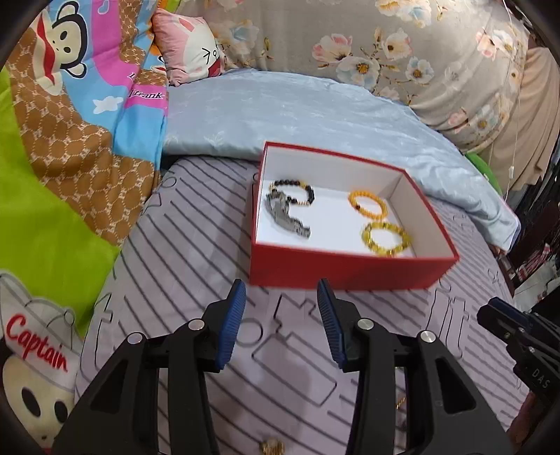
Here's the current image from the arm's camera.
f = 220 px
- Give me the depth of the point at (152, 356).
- 0.060 metres
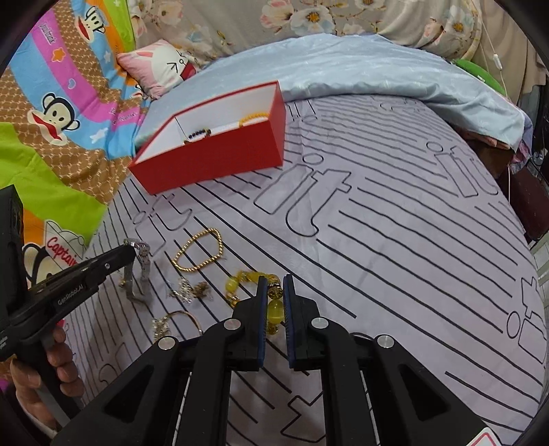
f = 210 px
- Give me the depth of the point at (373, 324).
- 0.135 metres
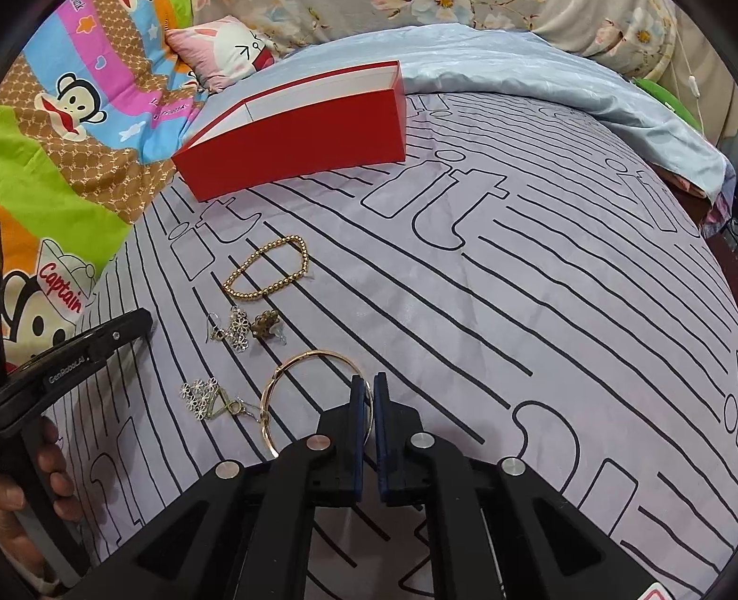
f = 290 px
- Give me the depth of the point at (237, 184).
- 0.254 metres
